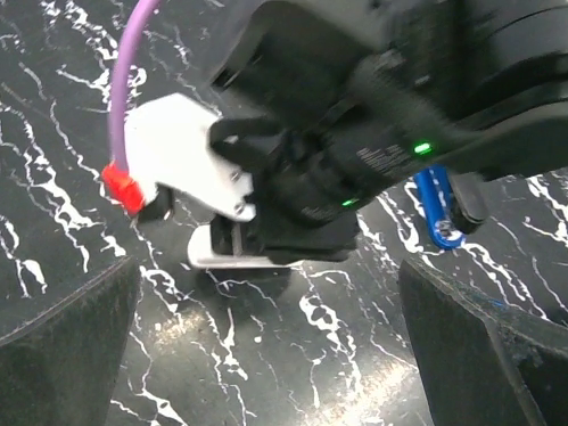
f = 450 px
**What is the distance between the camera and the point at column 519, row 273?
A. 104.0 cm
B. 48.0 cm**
B. 48.0 cm

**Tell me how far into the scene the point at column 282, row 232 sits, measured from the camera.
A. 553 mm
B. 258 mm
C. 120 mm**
B. 258 mm

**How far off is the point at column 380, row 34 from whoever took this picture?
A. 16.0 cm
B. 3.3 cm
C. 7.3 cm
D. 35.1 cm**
A. 16.0 cm

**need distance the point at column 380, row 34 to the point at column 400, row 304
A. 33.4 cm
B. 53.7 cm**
A. 33.4 cm

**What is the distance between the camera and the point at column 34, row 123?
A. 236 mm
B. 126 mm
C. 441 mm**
C. 441 mm

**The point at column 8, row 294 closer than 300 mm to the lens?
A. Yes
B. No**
B. No

